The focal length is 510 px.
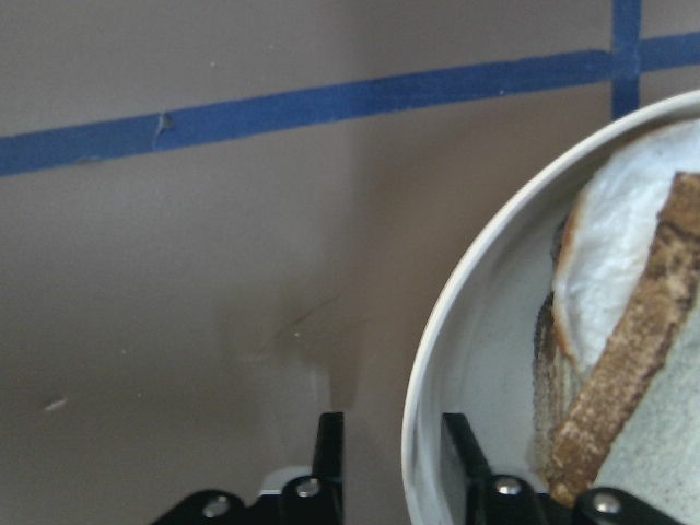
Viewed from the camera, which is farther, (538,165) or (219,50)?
(538,165)

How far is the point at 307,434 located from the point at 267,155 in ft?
0.307

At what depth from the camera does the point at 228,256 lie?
0.494 feet

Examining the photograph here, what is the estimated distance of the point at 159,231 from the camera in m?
0.145

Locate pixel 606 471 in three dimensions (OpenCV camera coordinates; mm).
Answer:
(84, 69, 168)

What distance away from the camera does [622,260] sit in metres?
0.143

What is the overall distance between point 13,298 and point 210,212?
60 millimetres

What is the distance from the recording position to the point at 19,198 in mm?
136

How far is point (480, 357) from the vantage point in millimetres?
169

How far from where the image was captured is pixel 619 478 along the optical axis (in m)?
0.170

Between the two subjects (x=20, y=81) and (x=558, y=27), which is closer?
(x=20, y=81)

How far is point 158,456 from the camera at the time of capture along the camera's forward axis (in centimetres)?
16.5

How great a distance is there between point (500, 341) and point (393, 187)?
63mm

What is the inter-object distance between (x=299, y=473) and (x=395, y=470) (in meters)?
0.035

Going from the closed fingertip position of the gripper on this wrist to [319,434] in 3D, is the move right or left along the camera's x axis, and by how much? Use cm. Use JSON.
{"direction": "left", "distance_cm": 2.1}

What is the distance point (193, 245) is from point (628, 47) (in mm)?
144

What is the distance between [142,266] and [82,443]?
6.2cm

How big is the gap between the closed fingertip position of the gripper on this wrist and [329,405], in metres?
0.025

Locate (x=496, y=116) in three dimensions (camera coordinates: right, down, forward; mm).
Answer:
(43, -45, 153)

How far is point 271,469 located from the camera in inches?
6.85

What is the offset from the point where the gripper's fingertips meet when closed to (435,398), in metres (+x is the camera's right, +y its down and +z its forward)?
(0.015, -0.014, 0.006)

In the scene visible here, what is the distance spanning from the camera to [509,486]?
4.40 inches

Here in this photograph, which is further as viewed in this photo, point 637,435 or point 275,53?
point 637,435

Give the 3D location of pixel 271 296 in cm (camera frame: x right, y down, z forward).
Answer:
(-2.5, 1.0, 15.6)
